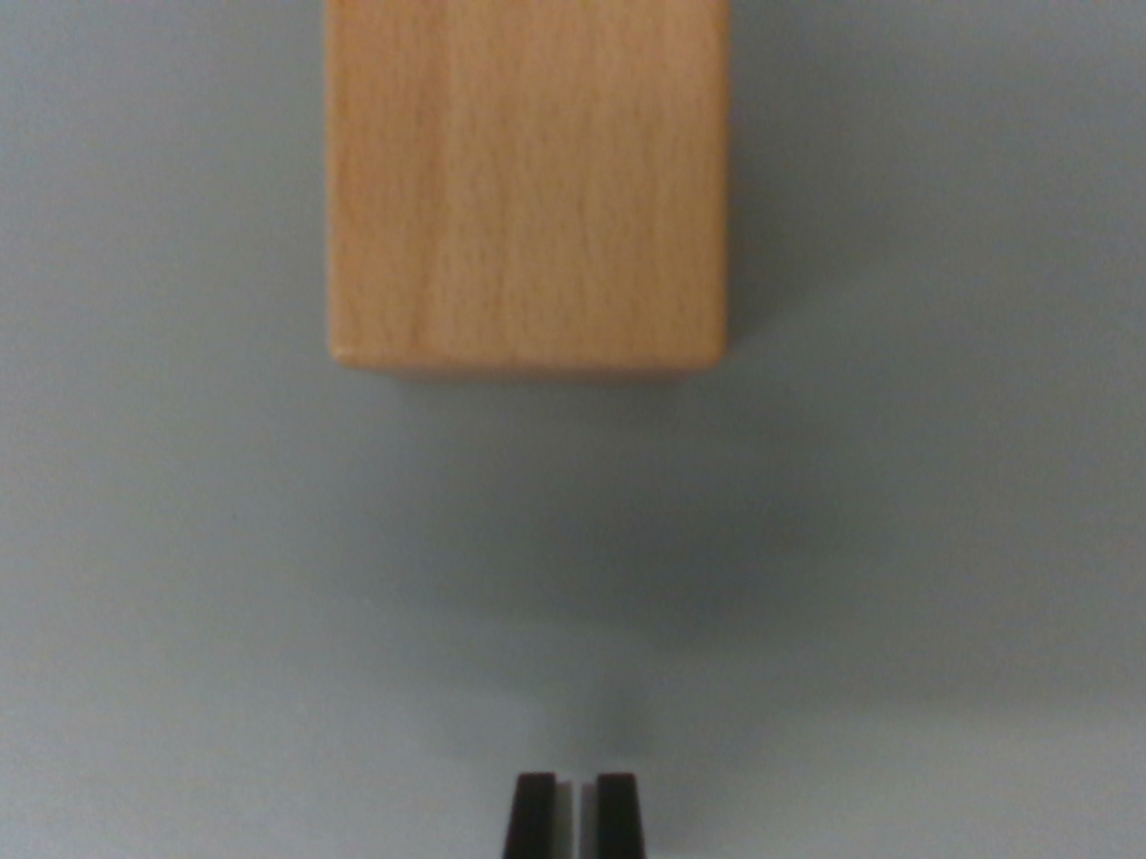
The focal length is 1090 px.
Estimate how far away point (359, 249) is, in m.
0.120
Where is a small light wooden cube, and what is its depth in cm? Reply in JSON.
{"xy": [527, 151], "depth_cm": 11.9}
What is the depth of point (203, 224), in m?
0.162
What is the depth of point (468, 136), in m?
0.119
